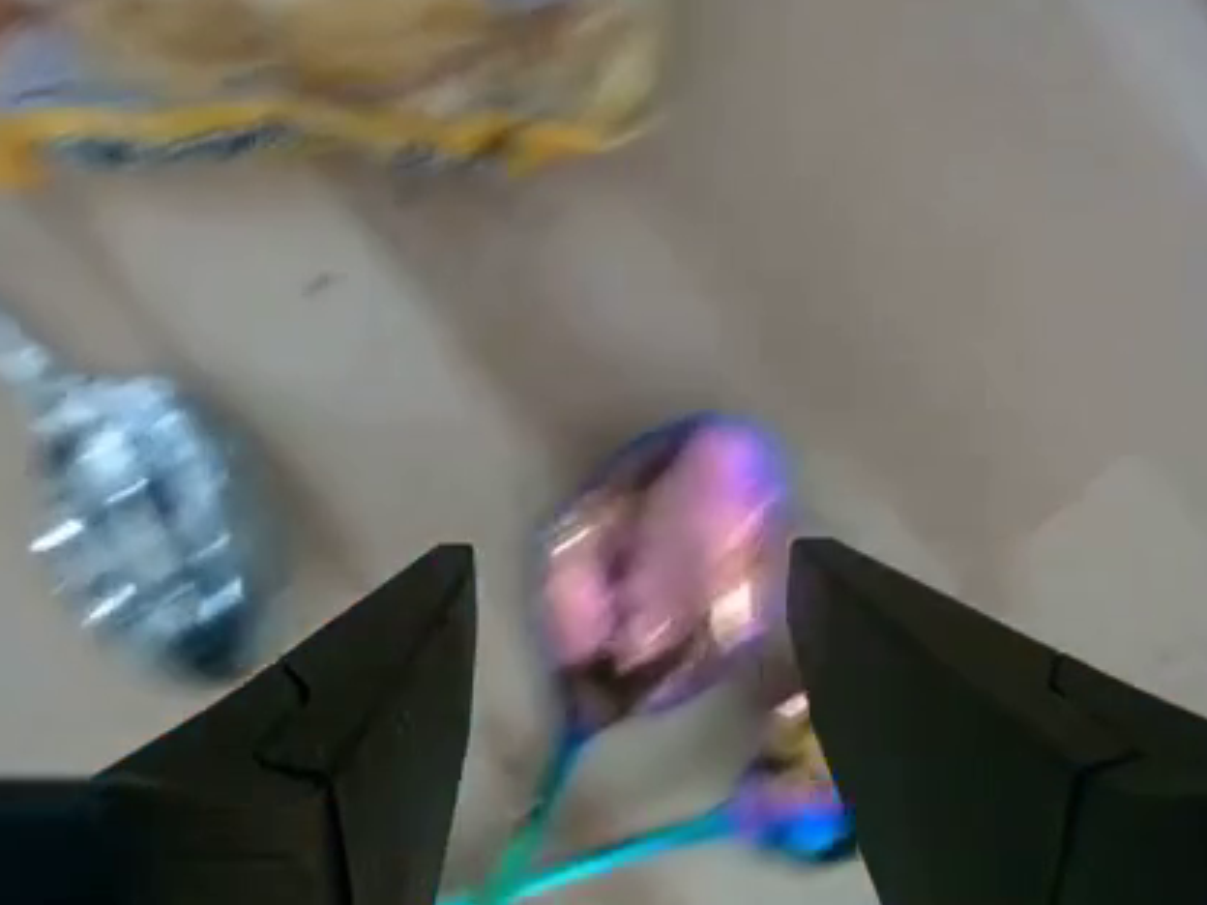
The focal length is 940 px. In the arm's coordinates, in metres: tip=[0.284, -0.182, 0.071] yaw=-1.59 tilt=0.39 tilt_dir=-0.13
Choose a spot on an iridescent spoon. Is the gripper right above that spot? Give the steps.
Iridescent spoon: pixel (662, 572)
Where the gripper would land: (582, 526)
Error right in the picture ≈ 0.013 m
Error up in the picture ≈ -0.008 m
Picture right, in the arm's axes = (cos(yaw), sin(yaw)) = (cos(-1.59), sin(-1.59)) = (-0.019, -1.000)
Picture up, in the arm's axes = (-sin(yaw), cos(yaw)) = (1.000, -0.019)
Move = error right × picture right + error up × picture up = 0.013 × (-0.019, -1.000) + (-0.008) × (1.000, -0.019) = (-0.008, -0.013) m
Target = tip + move = (0.284, -0.182) + (-0.008, -0.013) = (0.276, -0.195) m
Length of the move = √((-0.008)² + (-0.013)²) = 0.015 m
Lined up (within 0.02 m)? 0.015 < 0.02, so yes
